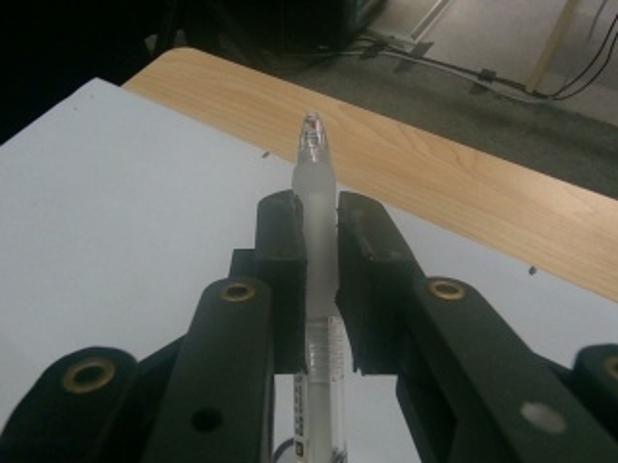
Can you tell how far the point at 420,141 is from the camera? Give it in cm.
around 35.6 centimetres
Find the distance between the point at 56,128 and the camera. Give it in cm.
around 34.5 centimetres
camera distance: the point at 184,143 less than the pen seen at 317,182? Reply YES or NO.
NO
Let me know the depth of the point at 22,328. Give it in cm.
around 24.6 centimetres
